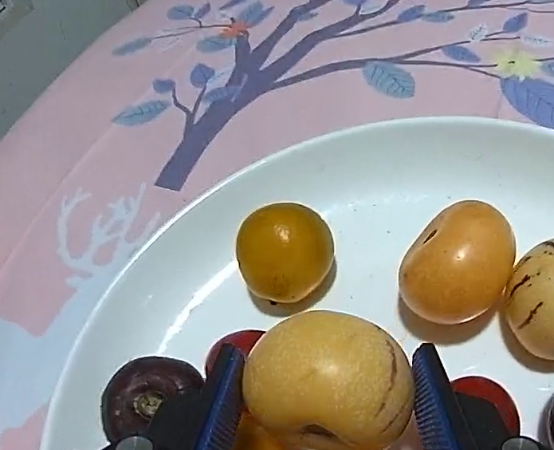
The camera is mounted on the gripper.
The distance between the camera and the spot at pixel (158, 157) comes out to 0.304 metres.
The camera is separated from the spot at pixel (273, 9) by 0.392 metres.
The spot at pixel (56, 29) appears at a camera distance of 1.214 metres.
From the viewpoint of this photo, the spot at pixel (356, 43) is 0.319 metres away.
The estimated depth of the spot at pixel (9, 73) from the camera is 1.140 metres.
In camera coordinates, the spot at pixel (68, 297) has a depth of 0.251 metres.
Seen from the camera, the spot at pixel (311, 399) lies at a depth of 0.103 metres.
